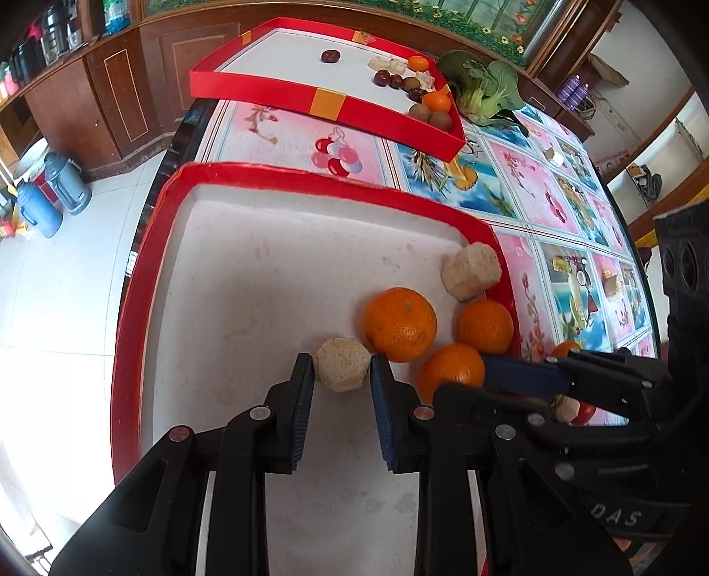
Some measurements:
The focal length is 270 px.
Estimate the distance from the camera to the point at (418, 414).
Options: 4 centimetres | 8 centimetres
-> 8 centimetres
Which is farther out, the point at (248, 293) or the point at (427, 88)?
Options: the point at (248, 293) | the point at (427, 88)
-> the point at (427, 88)
Work out how far the point at (310, 278) is from the camera's viewpoint.
Options: 15 centimetres | 28 centimetres | 4 centimetres | 8 centimetres
-> 15 centimetres
Tell which is farther away: the point at (287, 212) or the point at (192, 180).
Options: the point at (287, 212) | the point at (192, 180)
-> the point at (287, 212)
I'm wondering how far the point at (310, 278) is from the point at (287, 212).
Options: 2 centimetres | 4 centimetres
-> 4 centimetres
